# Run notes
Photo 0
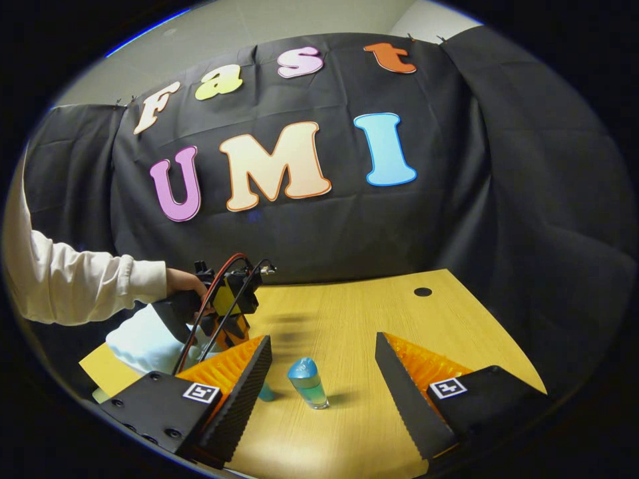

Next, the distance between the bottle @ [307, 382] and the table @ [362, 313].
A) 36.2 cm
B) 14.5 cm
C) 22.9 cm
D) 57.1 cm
A
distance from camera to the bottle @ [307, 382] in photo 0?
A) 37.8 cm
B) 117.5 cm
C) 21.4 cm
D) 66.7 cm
C
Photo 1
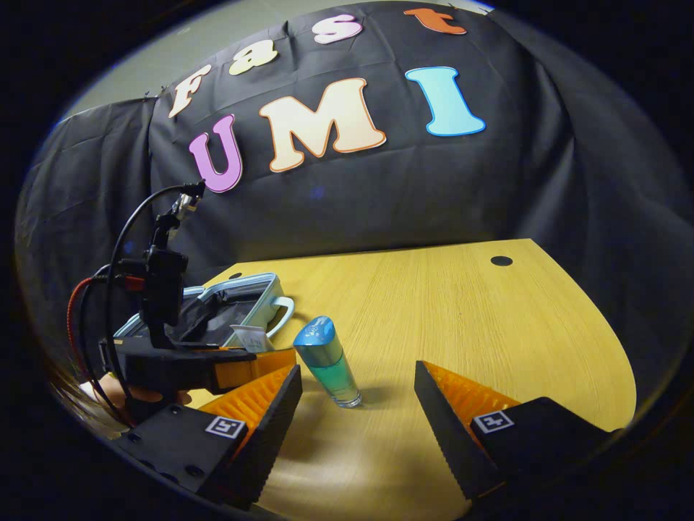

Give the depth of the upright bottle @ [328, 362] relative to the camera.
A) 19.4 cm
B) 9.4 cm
A
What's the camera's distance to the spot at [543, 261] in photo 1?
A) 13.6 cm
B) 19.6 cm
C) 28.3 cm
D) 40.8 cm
D
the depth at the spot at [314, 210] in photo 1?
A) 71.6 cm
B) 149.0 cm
A
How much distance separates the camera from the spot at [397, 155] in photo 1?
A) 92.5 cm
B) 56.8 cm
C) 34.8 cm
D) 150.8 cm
B
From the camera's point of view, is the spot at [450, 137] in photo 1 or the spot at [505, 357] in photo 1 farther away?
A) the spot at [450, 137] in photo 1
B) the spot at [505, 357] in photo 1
A
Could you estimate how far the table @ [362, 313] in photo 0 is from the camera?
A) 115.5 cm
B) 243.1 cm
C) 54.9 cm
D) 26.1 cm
C
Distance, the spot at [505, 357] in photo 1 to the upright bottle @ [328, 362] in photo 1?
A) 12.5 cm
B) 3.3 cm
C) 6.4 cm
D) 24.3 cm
D
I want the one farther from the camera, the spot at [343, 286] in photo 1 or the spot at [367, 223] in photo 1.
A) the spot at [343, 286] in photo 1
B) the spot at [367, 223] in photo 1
B
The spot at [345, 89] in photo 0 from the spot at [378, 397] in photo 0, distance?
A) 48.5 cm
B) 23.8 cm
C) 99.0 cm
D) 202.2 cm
C
